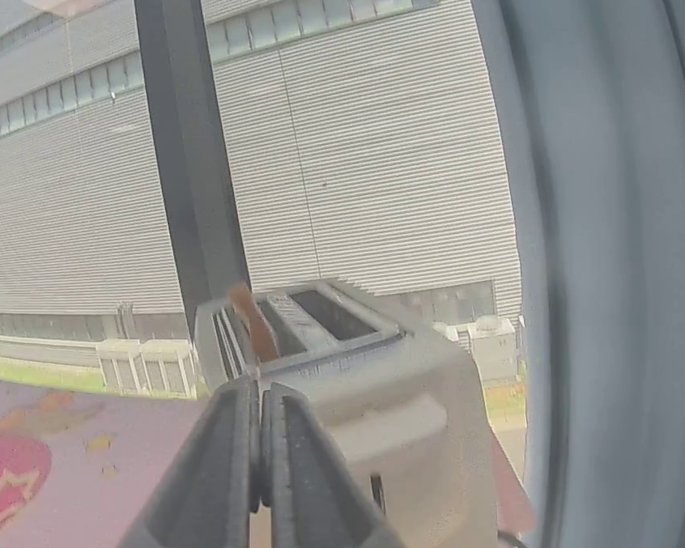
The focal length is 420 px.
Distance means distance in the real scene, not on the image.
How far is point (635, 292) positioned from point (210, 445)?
0.575m

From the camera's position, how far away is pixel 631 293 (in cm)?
49.8

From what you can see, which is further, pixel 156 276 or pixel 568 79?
pixel 156 276

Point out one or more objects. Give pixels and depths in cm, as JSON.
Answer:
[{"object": "toaster", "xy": [395, 424], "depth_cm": 17.0}, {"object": "bread", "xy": [263, 337], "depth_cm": 23.5}]

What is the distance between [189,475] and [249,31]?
2.675 feet

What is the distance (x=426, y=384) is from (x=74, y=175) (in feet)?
3.247

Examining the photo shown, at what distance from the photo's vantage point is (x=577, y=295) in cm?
53.3

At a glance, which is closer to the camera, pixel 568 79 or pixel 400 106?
pixel 568 79

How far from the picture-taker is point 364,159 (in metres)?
0.731

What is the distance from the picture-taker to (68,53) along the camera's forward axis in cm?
77.8

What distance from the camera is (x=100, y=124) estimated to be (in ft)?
2.654

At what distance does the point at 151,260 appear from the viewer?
2.854 ft

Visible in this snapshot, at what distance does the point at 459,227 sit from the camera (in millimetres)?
729

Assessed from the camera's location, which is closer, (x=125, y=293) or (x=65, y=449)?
(x=65, y=449)

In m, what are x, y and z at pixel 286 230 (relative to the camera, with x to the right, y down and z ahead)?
(-0.106, -0.082, 0.794)

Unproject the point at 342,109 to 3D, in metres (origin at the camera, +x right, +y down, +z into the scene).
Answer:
(0.005, -0.290, 0.714)

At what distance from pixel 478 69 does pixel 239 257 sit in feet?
1.866

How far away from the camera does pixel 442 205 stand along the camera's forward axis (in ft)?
2.376
